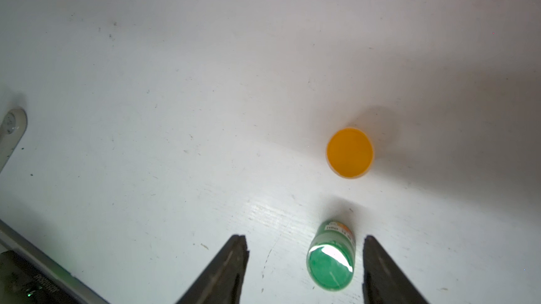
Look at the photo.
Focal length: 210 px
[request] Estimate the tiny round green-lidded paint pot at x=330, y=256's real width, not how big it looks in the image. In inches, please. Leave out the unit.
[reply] 1.3
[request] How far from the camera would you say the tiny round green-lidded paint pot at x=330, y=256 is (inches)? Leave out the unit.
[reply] 5.6
